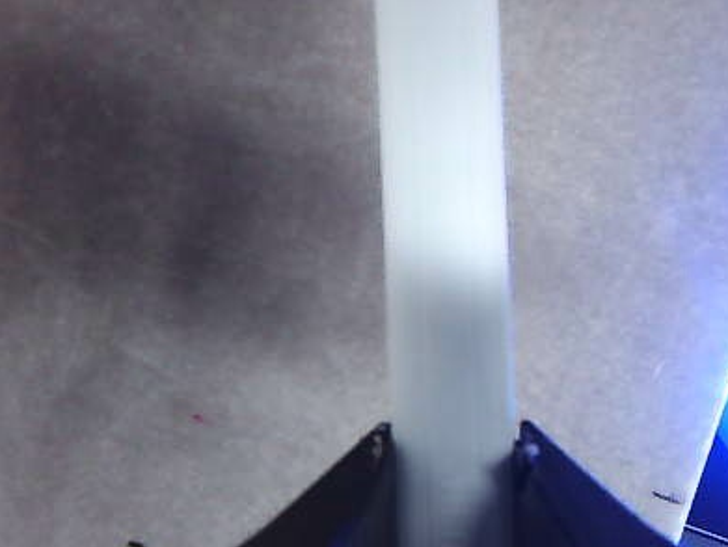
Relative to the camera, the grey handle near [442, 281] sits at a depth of 113 millimetres.
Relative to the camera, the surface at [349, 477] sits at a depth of 110 millimetres.
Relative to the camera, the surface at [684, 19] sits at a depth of 235 millimetres.
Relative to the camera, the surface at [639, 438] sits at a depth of 240 millimetres.
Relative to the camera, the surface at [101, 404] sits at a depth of 261 millimetres.
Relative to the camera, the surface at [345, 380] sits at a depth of 251 millimetres.
